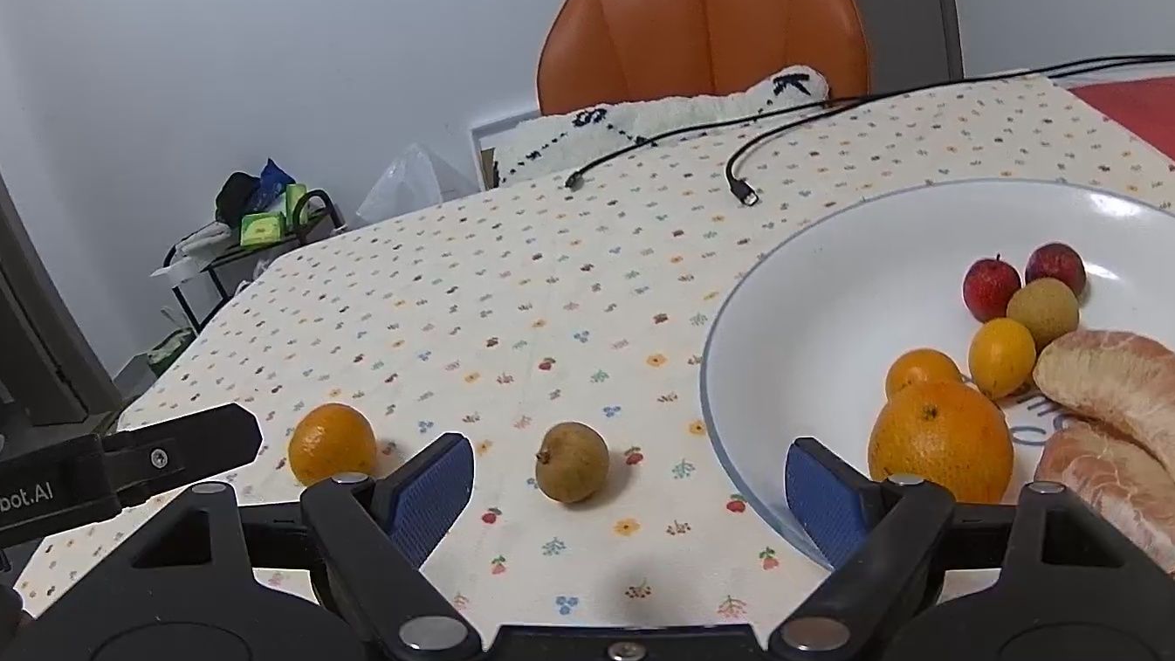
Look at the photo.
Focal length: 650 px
Find the true width of the small brown fruit. Report lengths in mm. Tell me briefly.
25 millimetres wide.
Depth-wise, the white plate or the small brown fruit: which comes first? Tell me briefly.
Going with the small brown fruit.
